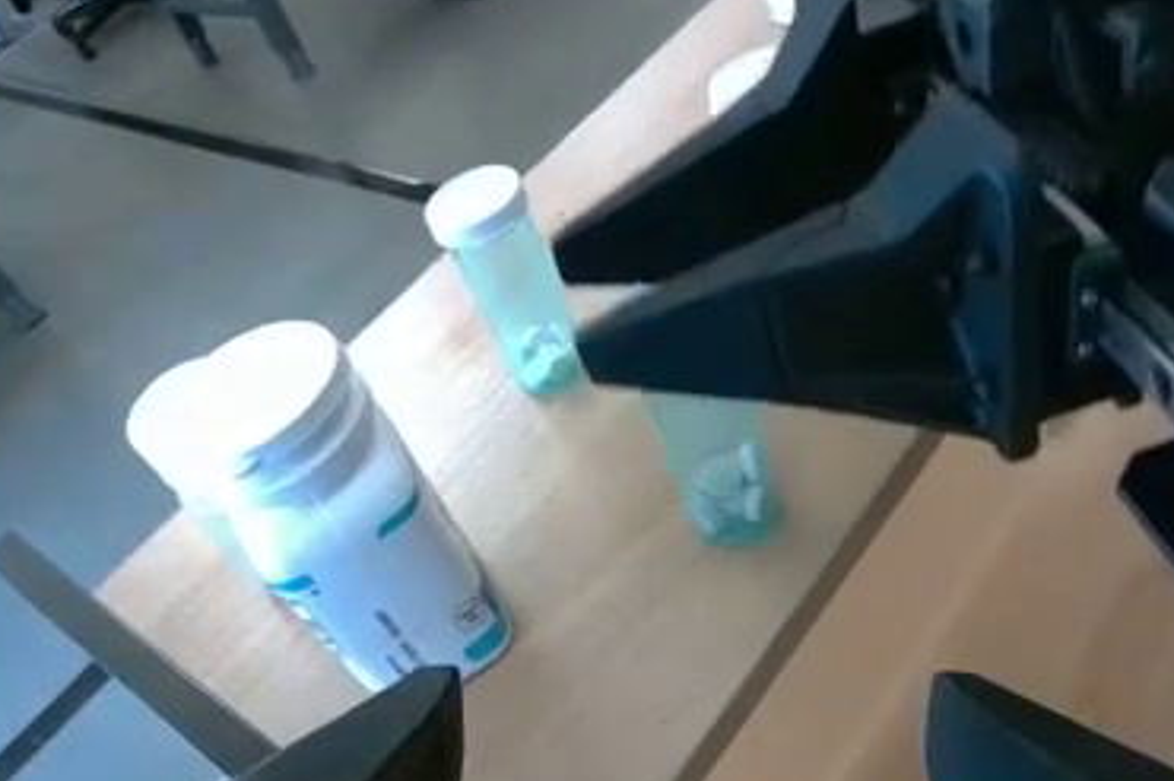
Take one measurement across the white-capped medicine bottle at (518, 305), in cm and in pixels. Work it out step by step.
Physical size ≈ 6.4 cm
Edges: (463, 176), (556, 392)
Apparent size = √((556 - 463)² + (392 - 176)²) = 235 px
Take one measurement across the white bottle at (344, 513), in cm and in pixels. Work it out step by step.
Physical size ≈ 3.7 cm
Edges: (258, 570), (414, 467)
Apparent size = √((414 - 258)² + (570 - 467)²) = 187 px
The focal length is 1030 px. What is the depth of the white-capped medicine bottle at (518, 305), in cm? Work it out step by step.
Distance = focal length · physical size / apparent size = 1030 · 6.4 / 235 = 28.1 cm
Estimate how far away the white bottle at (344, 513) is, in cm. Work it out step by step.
Distance = focal length · physical size / apparent size = 1030 · 3.7 / 187 = 20.4 cm
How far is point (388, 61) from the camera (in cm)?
288.3
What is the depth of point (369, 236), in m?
2.32
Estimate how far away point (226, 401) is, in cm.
19.8
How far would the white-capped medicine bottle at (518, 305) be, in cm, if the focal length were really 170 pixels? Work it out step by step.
Distance = focal length · physical size / apparent size = 170 · 6.4 / 235 = 4.6 cm
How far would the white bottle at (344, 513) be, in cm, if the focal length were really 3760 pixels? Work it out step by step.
Distance = focal length · physical size / apparent size = 3760 · 3.7 / 187 = 74.4 cm
